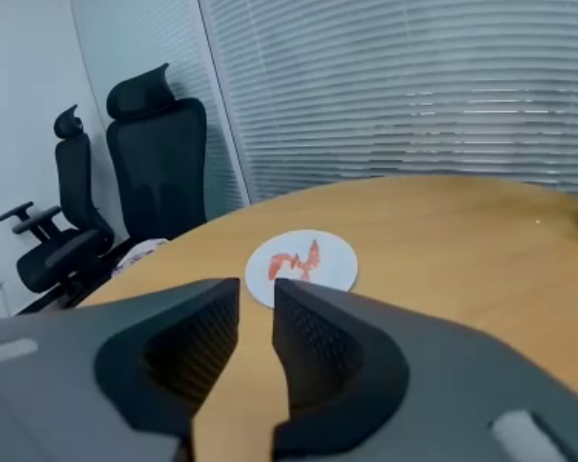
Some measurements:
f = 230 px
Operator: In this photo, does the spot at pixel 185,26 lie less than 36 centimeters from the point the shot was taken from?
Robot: nope
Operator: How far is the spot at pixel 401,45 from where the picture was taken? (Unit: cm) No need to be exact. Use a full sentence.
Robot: The spot at pixel 401,45 has a depth from the camera of 36 centimeters.
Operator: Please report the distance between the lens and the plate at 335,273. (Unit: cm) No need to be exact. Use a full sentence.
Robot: The plate at 335,273 sits 31 centimeters from the camera.
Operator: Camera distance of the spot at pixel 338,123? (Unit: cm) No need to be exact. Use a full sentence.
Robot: The z-distance from the camera to the spot at pixel 338,123 is 54 centimeters.
